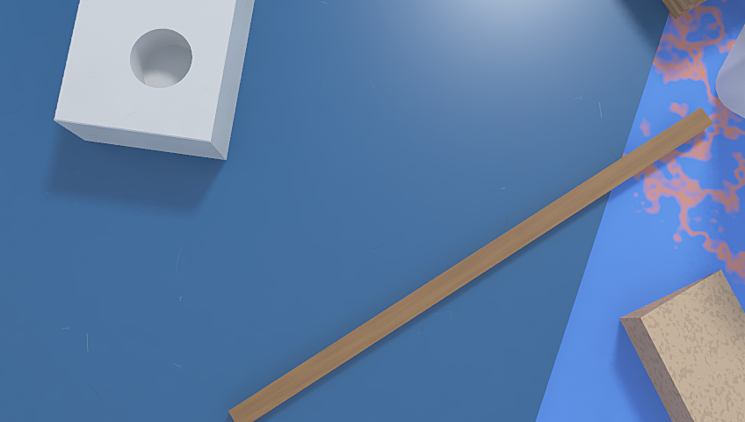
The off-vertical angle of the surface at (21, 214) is 90 deg.
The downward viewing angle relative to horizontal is 81 deg.
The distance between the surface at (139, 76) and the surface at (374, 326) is 6 inches.
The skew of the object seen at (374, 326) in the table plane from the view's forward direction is 57 deg.
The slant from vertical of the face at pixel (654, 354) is 1 deg.
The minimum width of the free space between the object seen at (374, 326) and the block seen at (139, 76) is 4 inches.
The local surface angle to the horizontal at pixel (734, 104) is 90 deg.
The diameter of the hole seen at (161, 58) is 1 inch.
